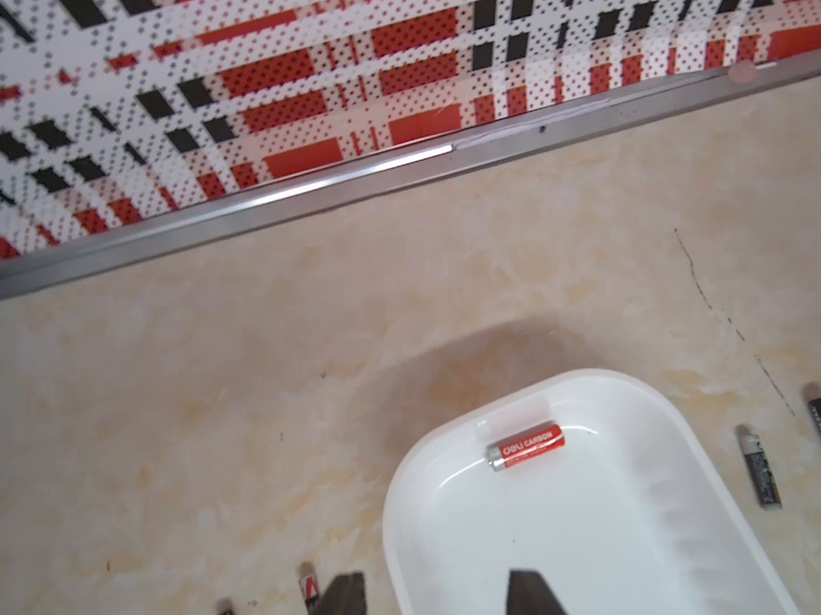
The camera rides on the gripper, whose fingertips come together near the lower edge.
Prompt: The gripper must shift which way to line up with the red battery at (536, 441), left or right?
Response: right

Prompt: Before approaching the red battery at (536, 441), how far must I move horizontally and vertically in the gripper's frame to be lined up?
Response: The gripper should go 6.5 centimeters right and 8.4 centimeters down.

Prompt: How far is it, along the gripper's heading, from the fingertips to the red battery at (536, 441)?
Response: That'd be 15.8 centimeters.

